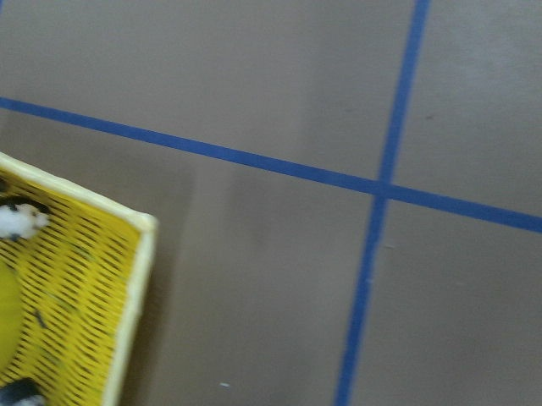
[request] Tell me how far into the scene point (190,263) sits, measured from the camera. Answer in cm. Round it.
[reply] 31
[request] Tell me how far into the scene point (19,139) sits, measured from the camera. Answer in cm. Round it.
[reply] 37
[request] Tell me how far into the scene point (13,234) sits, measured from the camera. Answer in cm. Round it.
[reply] 32
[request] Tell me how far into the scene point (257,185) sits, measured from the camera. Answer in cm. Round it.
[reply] 30
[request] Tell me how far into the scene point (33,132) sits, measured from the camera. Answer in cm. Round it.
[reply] 37
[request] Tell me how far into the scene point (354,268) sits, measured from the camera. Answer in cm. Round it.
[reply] 27
